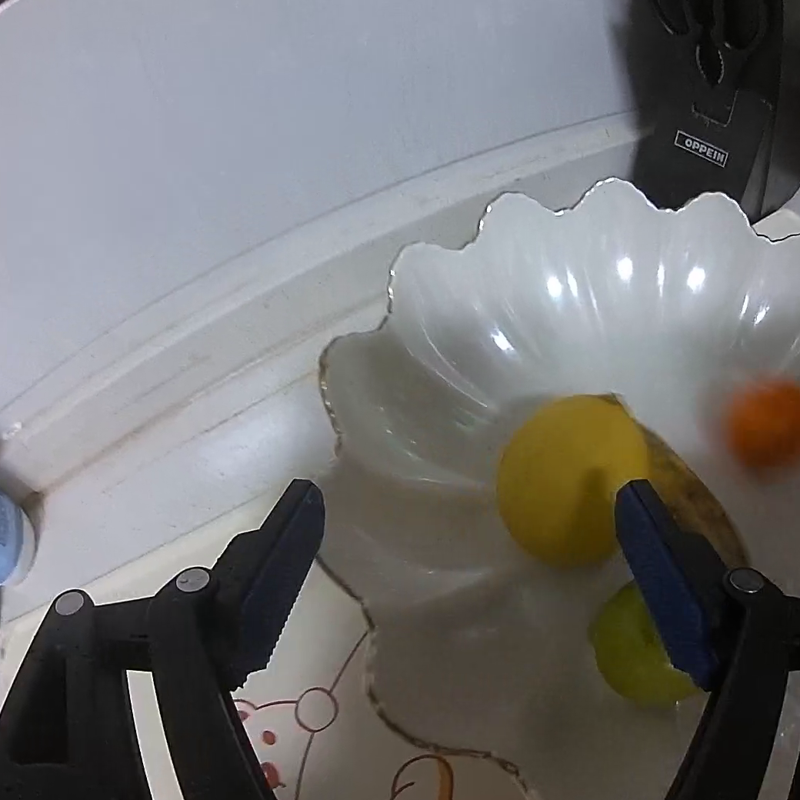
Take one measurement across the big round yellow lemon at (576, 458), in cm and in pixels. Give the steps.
Actual size ≈ 5.9 cm
Endpoints: (533, 555), (604, 397)
Size in the image = √((604 − 533)² + (555 − 397)²) = 173 px
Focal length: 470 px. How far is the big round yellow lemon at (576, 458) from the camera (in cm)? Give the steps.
Distance from the camera = focal length × actual size ÷ size in the image = 470 × 5.9 ÷ 173 = 16.0 cm
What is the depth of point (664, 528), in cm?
8.7
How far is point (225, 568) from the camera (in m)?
0.075
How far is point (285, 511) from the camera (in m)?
0.093
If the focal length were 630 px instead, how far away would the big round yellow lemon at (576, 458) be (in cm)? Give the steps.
Distance from the camera = focal length × actual size ÷ size in the image = 630 × 5.9 ÷ 173 = 21.5 cm
